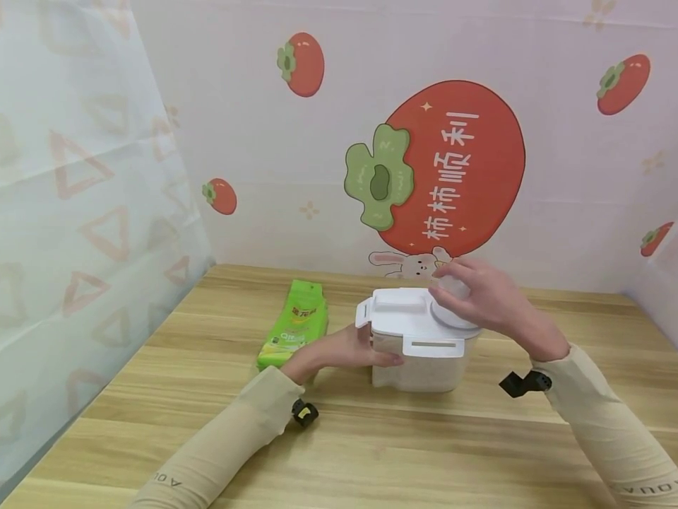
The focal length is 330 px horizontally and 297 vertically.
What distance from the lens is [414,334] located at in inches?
16.97

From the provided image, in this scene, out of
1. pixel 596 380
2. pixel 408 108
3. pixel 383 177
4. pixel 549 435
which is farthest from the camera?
pixel 383 177

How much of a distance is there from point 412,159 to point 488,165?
0.458 feet

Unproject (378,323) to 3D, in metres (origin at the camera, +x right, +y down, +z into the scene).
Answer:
(0.055, 0.104, 0.447)

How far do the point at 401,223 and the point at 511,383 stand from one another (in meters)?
0.402

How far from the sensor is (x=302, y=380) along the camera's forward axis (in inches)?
18.18

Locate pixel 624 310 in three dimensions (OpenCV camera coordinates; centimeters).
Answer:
(62.7, 13.6, 65.6)

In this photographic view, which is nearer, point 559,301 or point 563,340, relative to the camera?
point 563,340

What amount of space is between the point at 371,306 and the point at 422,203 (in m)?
0.296

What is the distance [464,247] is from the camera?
2.292 ft

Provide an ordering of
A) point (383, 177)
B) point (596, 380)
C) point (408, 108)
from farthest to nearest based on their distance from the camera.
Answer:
point (383, 177) > point (408, 108) > point (596, 380)

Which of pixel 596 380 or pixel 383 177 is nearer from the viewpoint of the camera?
pixel 596 380

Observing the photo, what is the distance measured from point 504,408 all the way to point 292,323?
15.78 inches

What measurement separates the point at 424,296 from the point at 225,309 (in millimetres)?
429

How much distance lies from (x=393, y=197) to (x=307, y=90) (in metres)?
0.256

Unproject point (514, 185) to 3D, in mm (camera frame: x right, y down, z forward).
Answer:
(328, -143, 583)

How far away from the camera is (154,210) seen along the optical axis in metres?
0.661

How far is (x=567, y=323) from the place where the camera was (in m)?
0.627

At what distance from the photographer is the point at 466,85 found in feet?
1.681

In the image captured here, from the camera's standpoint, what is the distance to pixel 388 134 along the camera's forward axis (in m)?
0.578

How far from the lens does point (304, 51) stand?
50.6 cm

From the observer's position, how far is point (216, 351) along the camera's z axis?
62.2 cm

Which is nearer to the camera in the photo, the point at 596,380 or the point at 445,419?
the point at 596,380
